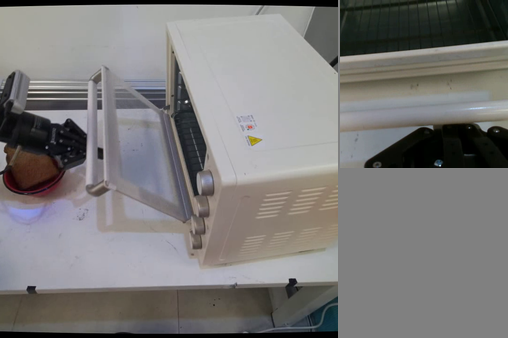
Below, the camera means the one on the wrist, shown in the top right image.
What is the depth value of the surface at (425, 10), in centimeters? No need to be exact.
That's 59 cm.

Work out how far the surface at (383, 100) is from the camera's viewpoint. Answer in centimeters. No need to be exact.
42 cm or so.

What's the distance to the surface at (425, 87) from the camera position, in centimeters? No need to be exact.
Its depth is about 43 cm.

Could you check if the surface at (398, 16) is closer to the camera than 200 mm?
No

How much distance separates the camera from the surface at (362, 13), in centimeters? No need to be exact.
Its depth is about 60 cm.

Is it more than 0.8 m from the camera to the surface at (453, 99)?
No

